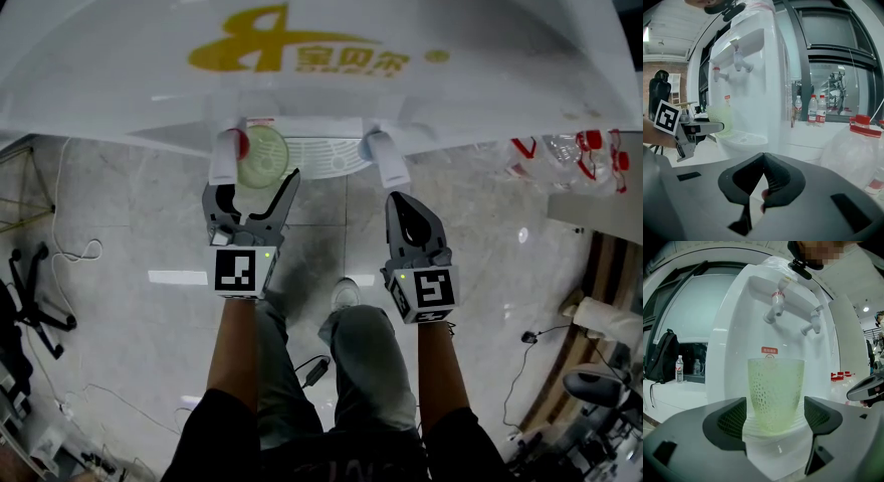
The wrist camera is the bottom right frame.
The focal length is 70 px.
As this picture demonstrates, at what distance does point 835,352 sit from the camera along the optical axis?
0.782 metres

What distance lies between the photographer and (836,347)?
758 mm

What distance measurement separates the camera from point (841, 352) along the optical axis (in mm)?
684

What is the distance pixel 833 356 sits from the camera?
2.664 feet

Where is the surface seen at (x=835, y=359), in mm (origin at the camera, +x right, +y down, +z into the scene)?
(1118, -35, 773)

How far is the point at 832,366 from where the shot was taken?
834 millimetres

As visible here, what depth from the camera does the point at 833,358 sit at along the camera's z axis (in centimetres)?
81.2

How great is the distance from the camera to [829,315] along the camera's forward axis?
2.713 feet

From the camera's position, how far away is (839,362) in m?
0.714

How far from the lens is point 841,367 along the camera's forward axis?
0.687 meters
